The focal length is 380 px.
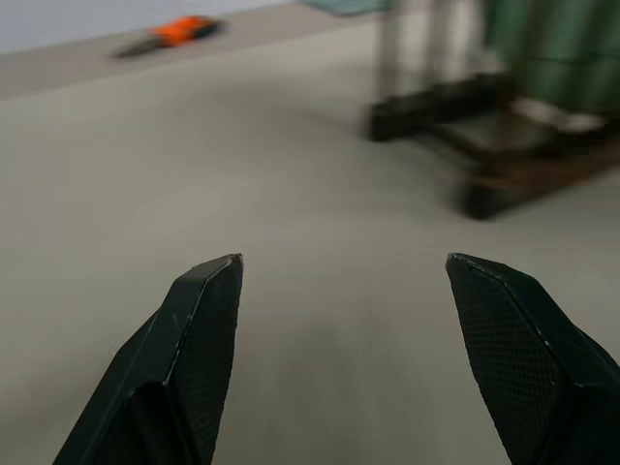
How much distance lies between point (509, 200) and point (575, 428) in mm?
153

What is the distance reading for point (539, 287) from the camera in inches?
2.94

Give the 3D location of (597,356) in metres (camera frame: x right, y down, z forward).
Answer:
(0.047, 0.020, 0.061)

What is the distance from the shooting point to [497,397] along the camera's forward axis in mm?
78

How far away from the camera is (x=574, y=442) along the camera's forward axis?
6.0 centimetres

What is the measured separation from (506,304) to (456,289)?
0.03 m

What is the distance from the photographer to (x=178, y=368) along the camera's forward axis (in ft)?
0.20

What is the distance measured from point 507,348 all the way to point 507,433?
1.7cm

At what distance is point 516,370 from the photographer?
2.77 inches

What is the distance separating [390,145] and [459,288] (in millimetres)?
183

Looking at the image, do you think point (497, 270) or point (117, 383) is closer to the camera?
point (117, 383)

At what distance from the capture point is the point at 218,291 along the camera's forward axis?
0.08 m

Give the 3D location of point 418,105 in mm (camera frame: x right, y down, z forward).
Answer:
(74, -87, 257)

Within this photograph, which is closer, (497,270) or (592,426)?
(592,426)

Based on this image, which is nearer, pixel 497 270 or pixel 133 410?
pixel 133 410

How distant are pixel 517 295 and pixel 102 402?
0.243 feet

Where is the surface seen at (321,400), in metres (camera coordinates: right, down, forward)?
(0.003, 0.049, 0.111)

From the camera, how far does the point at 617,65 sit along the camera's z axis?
0.20 meters

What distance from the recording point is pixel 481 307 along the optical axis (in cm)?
8.5

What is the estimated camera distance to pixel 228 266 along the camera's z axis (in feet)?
0.30

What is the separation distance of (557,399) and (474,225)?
0.493ft
